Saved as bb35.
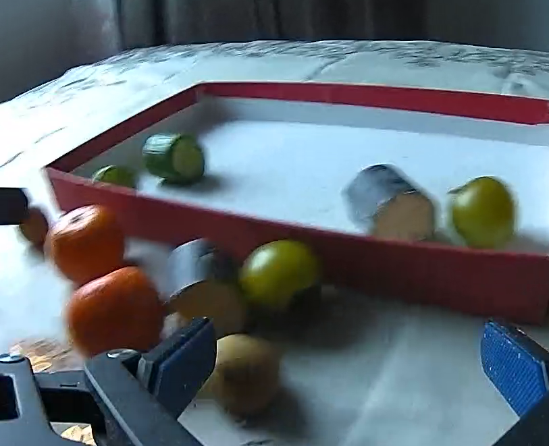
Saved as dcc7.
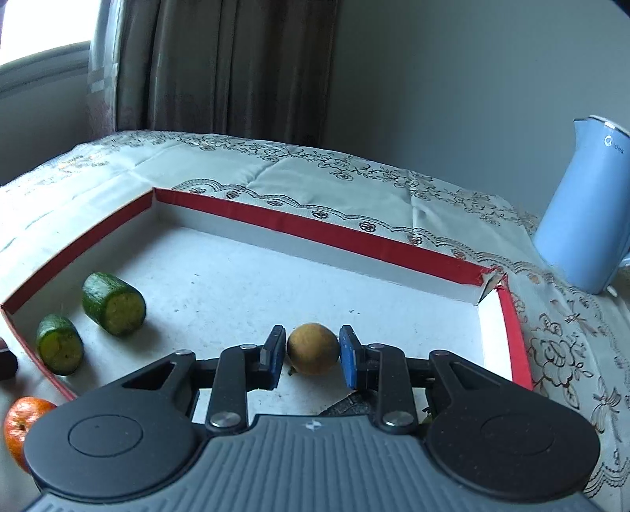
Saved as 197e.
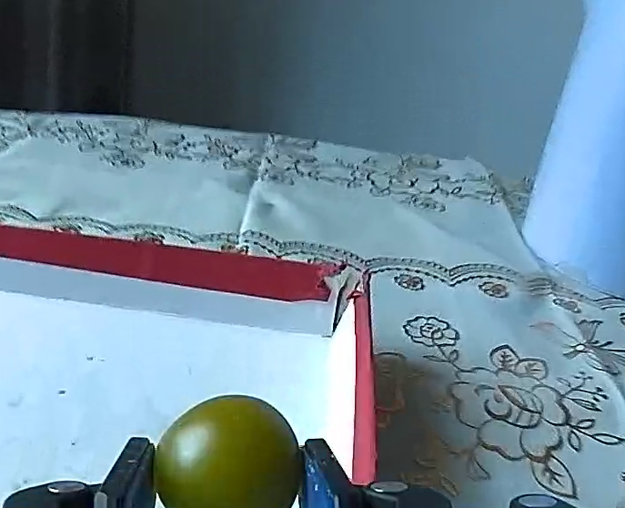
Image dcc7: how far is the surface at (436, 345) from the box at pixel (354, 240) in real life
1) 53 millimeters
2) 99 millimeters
2) 99 millimeters
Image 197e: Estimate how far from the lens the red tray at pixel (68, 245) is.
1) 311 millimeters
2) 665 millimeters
1) 311 millimeters
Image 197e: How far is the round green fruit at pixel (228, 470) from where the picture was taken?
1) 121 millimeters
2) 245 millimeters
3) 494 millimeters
1) 121 millimeters
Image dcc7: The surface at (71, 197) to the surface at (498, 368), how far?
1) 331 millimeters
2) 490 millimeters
2) 490 millimeters
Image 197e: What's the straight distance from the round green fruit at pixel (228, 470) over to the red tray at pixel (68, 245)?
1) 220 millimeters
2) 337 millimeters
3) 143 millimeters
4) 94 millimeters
1) 220 millimeters
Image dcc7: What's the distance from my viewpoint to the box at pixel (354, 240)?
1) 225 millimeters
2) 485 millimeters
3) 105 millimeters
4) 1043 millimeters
1) 225 millimeters
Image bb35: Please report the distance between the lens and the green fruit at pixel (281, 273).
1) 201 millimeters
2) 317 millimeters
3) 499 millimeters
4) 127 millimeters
1) 201 millimeters
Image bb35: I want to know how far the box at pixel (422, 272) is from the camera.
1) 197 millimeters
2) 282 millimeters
1) 197 millimeters
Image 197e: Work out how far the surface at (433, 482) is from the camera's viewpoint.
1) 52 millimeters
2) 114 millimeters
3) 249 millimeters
3) 249 millimeters
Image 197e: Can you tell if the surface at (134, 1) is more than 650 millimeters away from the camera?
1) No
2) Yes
2) Yes
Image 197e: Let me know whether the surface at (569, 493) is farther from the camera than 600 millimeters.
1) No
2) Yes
1) No
